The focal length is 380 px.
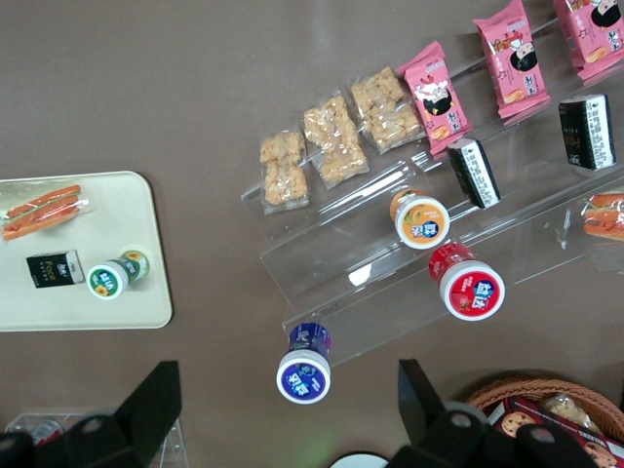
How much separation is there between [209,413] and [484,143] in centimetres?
64.7

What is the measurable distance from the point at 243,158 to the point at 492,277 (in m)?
0.38

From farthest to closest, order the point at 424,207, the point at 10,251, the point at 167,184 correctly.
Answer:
the point at 10,251, the point at 167,184, the point at 424,207

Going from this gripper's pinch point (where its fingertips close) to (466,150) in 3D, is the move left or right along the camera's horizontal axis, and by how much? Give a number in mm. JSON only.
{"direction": "right", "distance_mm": 168}

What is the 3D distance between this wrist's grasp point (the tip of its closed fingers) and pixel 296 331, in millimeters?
298

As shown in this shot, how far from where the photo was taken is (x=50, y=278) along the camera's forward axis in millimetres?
608

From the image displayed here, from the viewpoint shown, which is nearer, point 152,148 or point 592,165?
point 592,165

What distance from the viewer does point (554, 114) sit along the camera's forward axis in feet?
1.67

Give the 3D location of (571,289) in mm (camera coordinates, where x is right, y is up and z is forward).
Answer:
(388, -83, 566)

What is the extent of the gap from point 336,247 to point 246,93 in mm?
263

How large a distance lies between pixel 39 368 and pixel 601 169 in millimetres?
927

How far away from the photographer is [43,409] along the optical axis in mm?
716

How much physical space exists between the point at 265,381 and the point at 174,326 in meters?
0.19

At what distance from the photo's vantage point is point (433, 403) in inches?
4.18

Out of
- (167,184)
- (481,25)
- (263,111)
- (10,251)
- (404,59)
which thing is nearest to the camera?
(481,25)

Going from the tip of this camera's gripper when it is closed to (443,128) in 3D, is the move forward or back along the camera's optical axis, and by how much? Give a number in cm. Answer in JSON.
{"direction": "forward", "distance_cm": 31.1}

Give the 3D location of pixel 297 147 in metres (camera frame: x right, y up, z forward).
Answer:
(-0.025, 0.119, 0.516)

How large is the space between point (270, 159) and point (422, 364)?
1.345ft

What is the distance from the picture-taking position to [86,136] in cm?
57.7

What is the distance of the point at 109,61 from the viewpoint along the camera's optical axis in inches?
21.50

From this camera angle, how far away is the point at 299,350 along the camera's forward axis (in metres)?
0.39

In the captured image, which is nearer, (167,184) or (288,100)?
(288,100)

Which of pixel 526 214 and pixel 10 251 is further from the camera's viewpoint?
pixel 10 251

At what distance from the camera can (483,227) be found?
551 millimetres

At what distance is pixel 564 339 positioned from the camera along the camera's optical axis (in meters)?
0.59

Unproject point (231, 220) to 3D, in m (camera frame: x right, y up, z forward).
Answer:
(-0.133, 0.022, 0.589)

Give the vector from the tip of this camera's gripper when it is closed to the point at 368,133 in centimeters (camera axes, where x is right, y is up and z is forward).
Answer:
(7.9, 18.9, 34.6)
